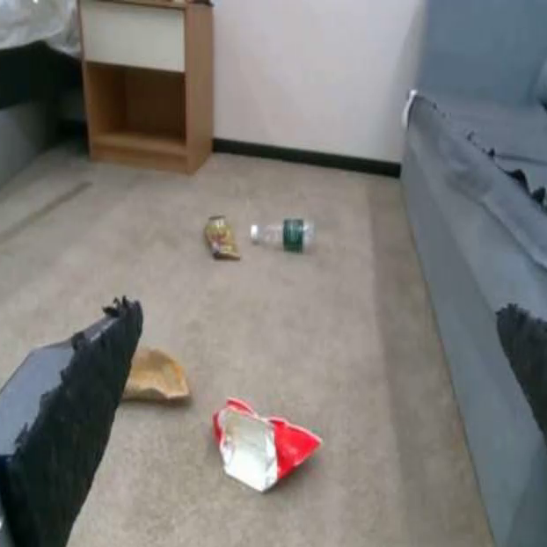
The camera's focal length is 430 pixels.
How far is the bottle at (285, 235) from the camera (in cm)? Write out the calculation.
True size ≈ 17.2 cm
Opposite edges: (251, 235), (314, 235)
Apparent size = 314 − 251 = 63 px
Distance from the camera = focal length × true size / apparent size = 430 × 17.2 / 63 = 117.4 cm
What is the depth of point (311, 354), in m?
0.817
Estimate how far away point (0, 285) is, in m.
0.907
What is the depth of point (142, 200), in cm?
135.3
